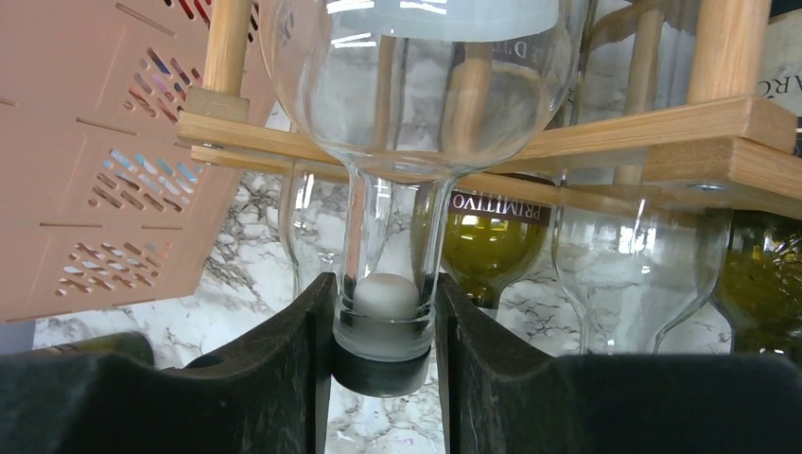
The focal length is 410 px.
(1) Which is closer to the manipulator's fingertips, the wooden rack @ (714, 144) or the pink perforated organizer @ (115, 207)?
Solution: Given the wooden rack @ (714, 144) and the pink perforated organizer @ (115, 207), the closer one to the gripper is the wooden rack.
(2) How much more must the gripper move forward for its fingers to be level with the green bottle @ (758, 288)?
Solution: In the gripper's forward direction, the gap from the tips to the green bottle @ (758, 288) measures 0.021 m.
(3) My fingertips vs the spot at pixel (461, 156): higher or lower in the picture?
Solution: The fingertips are lower in the picture.
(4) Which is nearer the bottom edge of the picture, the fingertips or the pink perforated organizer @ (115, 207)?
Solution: The fingertips are nearer the bottom of the picture than the pink perforated organizer @ (115, 207).
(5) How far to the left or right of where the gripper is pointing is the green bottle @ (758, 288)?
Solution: Compared with the fingertips, the green bottle @ (758, 288) sits off to the side by 0.175 m right.
